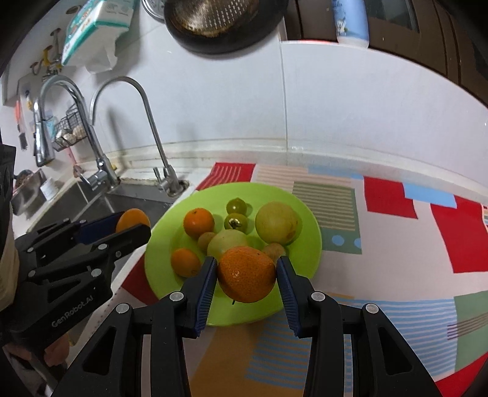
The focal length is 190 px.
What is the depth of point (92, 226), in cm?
12.2
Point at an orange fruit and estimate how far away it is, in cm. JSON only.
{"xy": [246, 272], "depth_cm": 10.5}
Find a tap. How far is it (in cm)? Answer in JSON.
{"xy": [170, 183], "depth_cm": 34.9}
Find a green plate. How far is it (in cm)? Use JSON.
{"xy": [168, 236], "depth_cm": 23.7}
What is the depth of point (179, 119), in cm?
36.3
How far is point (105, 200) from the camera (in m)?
0.419
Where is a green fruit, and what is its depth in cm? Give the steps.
Location: (277, 221)
Opposite edges: (255, 218), (296, 228)
Apparent size = sqrt((296 - 255)^2 + (228 - 218)^2) = 42 px
Real size ≈ 4.7 cm
Distance = focal length * real size / apparent size = 190 * 4.7 / 42 = 21.3 cm
